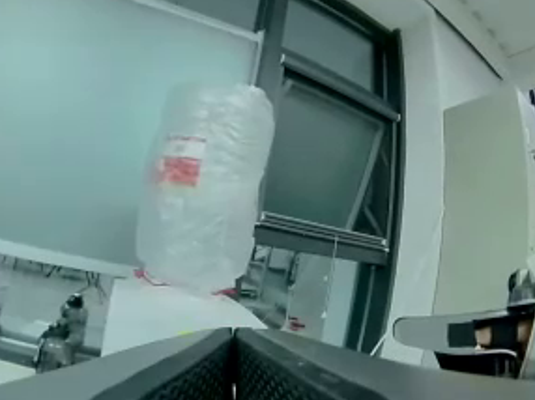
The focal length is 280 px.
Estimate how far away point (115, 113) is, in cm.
115.6
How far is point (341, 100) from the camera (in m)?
1.604
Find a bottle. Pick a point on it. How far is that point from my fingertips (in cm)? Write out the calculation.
Where the fingertips would meet: pixel (251, 324), depth: about 11.0 cm
Bottle: pixel (204, 185), depth: about 56.9 cm
Forward = object depth - fingertip depth = 56.9 - 11.0 = 45.9 cm
Right of the fingertips: about -6.4 cm
Down from the fingertips: about -7.1 cm
Total distance = sqrt(forward^2 + right^2 + down^2) = sqrt(45.9^2 + (-6.4)^2 + (-7.1)^2) = 46.9 cm
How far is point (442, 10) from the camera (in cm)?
166.5
